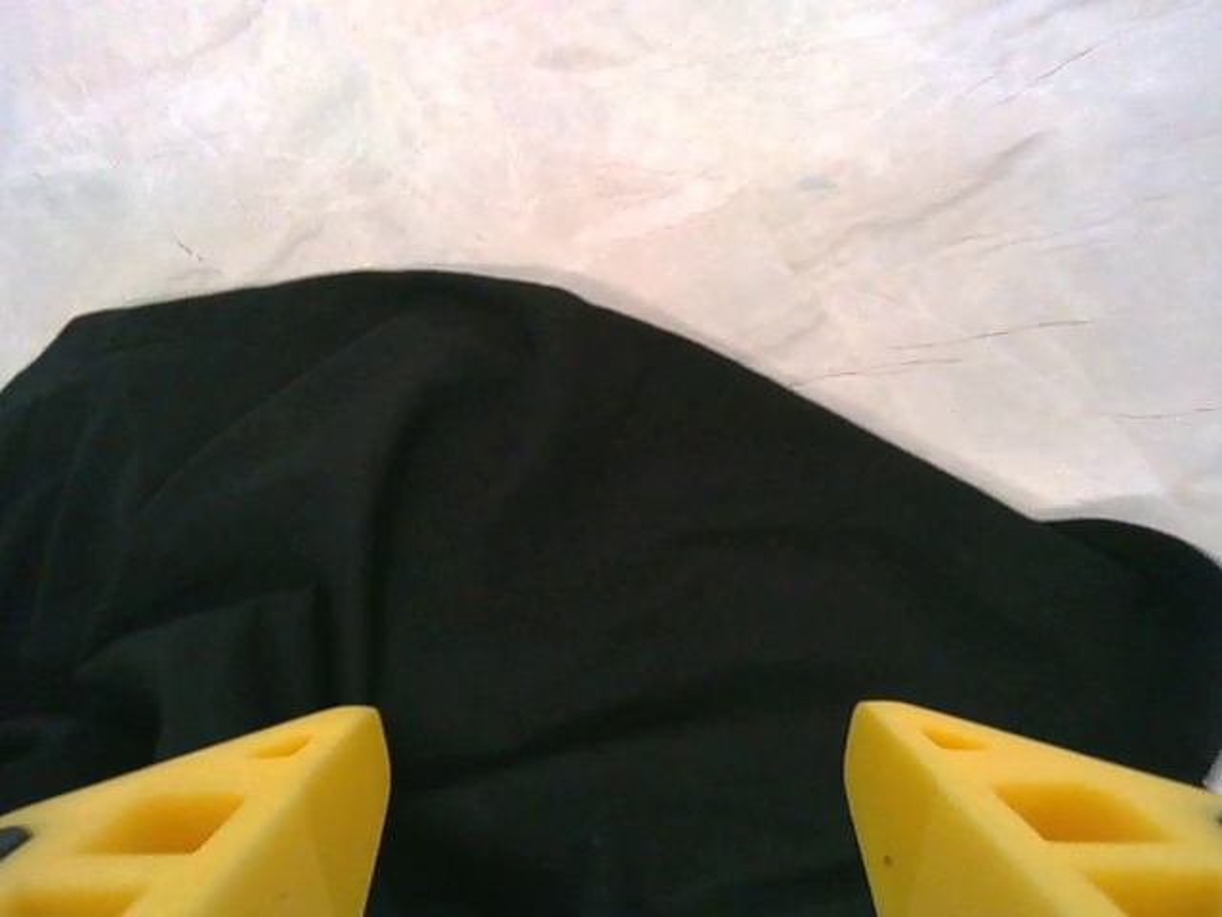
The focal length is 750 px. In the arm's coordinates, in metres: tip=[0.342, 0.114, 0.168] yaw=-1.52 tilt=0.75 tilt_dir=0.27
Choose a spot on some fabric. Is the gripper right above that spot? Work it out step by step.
Fabric: pixel (617, 577)
Spot straight below the gripper: (707, 701)
Offset right in the picture: about -0.026 m
Offset up in the picture: about 0.038 m
Picture right, in the arm's axes = (cos(yaw), sin(yaw)) = (cos(-1.52), sin(-1.52)) = (0.051, -0.999)
Picture up, in the arm's axes = (-sin(yaw), cos(yaw)) = (0.999, 0.051)
Move = offset right * picture right + offset up * picture up = -0.026 * (0.051, -0.999) + 0.038 * (0.999, 0.051) = (0.037, 0.028) m
Goal = tip + move = (0.342, 0.114) + (0.037, 0.028) = (0.379, 0.142) m
Distance to move = sqrt(0.037^2 + 0.028^2) = 0.046 m
Lined up (within 0.02 m)? 0.046 >= 0.02, so no
